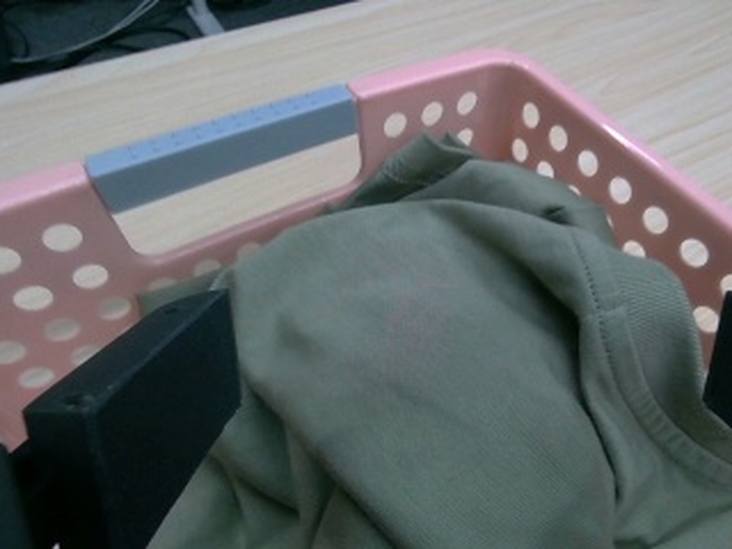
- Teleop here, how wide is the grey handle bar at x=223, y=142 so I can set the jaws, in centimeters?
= 1.6
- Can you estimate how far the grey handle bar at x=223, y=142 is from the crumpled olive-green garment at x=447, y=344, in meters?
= 0.087
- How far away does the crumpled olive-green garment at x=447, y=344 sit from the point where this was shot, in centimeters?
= 13.4
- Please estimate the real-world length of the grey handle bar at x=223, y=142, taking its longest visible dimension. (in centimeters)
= 7.7
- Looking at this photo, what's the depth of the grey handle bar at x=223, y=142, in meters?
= 0.144
